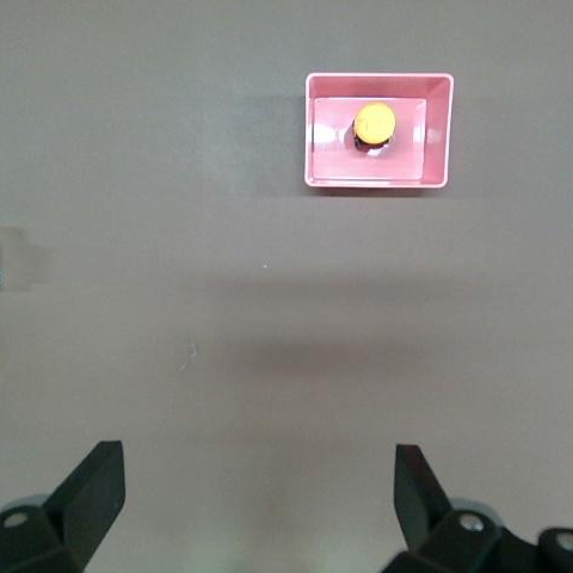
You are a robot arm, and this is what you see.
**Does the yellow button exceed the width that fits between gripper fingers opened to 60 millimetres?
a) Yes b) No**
b) No

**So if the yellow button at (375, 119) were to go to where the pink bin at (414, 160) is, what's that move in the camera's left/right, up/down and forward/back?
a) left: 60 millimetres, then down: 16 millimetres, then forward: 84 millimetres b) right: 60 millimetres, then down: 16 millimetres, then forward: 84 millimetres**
b) right: 60 millimetres, then down: 16 millimetres, then forward: 84 millimetres

